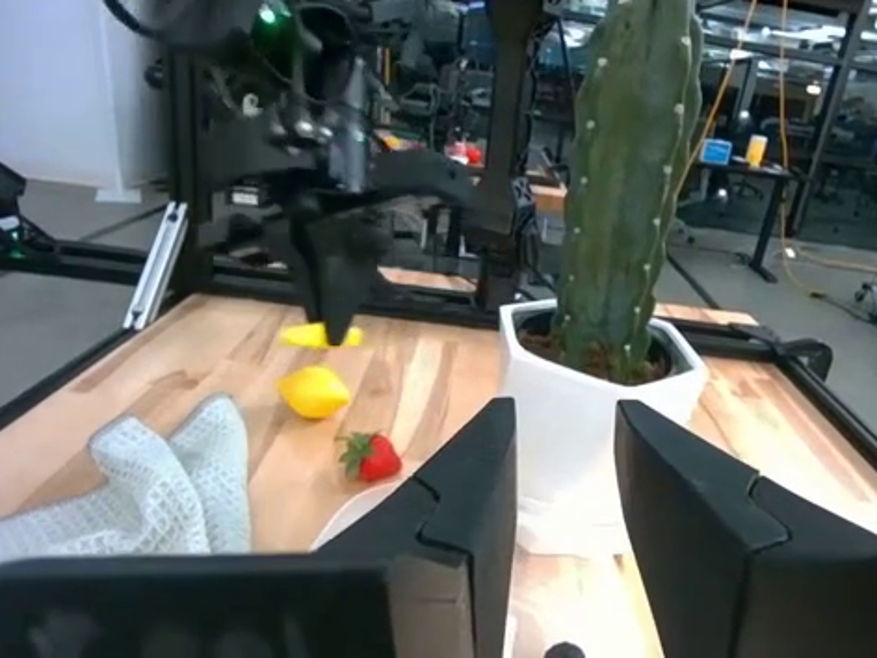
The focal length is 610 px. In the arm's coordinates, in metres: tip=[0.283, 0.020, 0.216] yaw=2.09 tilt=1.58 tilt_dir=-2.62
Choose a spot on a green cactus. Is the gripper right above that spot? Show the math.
Green cactus: pixel (627, 175)
Spot straight below the gripper: below the picture
Gap right in the picture ≈ 0.046 m
Gap up in the picture ≈ 0.260 m
Picture right, in the arm's axes = (cos(yaw), sin(yaw)) = (cos(2.09), sin(2.09)) = (-0.496, 0.868)
Picture up, in the arm's axes = (-sin(yaw), cos(yaw)) = (-0.868, -0.496)
Move = gap right · picture right + gap up · picture up = 0.046 · (-0.496, 0.868) + 0.260 · (-0.868, -0.496) = (-0.248, -0.089) m
New position = tip + move = (0.283, 0.020) + (-0.248, -0.089) = (0.035, -0.069) m
Length of the move = √((-0.248)² + (-0.089)²) = 0.263 m
Lined up (within 0.02 m)? 0.263 ≥ 0.02, so no
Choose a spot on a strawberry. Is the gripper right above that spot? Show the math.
Strawberry: pixel (366, 456)
Spot straight below the gripper: below the picture
Gap right in the picture ≈ -0.096 m
Gap up in the picture ≈ 0.287 m
Picture right, in the arm's axes = (cos(yaw), sin(yaw)) = (cos(2.09), sin(2.09)) = (-0.496, 0.868)
Picture up, in the arm's axes = (-sin(yaw), cos(yaw)) = (-0.868, -0.496)
Move = gap right · picture right + gap up · picture up = -0.096 · (-0.496, 0.868) + 0.287 · (-0.868, -0.496) = (-0.201, -0.226) m
New position = tip + move = (0.283, 0.020) + (-0.201, -0.226) = (0.082, -0.206) m
Length of the move = √((-0.201)² + (-0.226)²) = 0.302 m
Lined up (within 0.02 m)? 0.302 ≥ 0.02, so no
